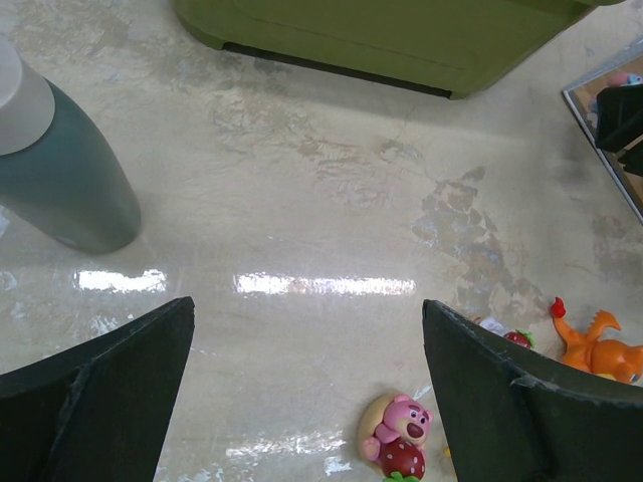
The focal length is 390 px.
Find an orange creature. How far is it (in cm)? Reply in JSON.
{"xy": [608, 358], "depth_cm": 34.5}
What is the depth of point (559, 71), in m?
0.482
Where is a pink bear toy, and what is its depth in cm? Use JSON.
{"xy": [407, 421], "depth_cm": 29.0}
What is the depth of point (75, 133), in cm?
17.9
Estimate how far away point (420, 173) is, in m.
0.388
